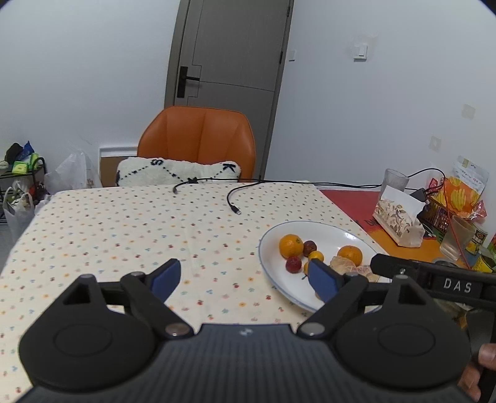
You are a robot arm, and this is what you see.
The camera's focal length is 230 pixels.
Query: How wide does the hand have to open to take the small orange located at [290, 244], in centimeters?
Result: About 3.7 centimeters, judging by the image.
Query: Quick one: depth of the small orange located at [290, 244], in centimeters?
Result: Estimated at 34.0 centimeters.
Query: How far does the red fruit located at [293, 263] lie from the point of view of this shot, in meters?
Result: 0.324 meters from the camera.
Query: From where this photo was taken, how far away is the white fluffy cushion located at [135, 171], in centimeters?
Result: Maybe 77.3 centimeters.
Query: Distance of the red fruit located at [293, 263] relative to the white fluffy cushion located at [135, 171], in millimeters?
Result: ~689 millimeters
